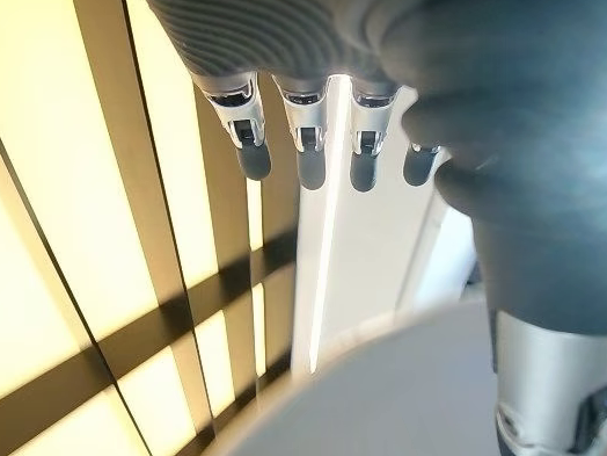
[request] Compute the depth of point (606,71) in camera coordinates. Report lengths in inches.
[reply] 1.6
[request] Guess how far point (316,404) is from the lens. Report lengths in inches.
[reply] 4.0
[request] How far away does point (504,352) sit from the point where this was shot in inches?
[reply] 2.8
